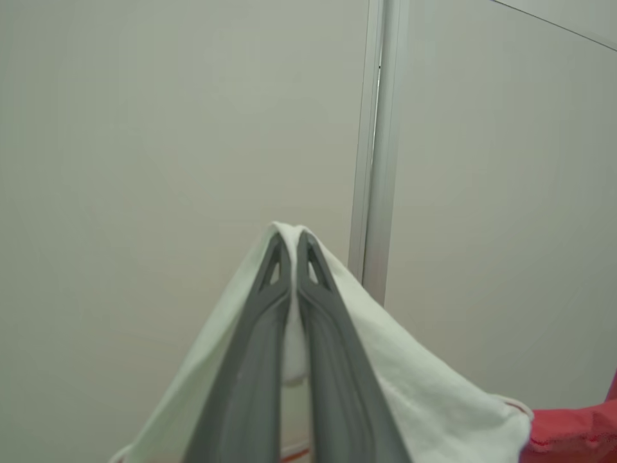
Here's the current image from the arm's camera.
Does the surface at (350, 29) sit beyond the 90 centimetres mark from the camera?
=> no
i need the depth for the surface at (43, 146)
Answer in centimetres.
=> 37.1 centimetres
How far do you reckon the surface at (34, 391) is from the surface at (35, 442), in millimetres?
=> 67 millimetres
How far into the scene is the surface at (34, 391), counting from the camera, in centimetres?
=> 37.4 centimetres
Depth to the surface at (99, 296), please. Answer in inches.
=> 15.5 inches
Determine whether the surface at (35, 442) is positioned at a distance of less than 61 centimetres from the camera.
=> yes
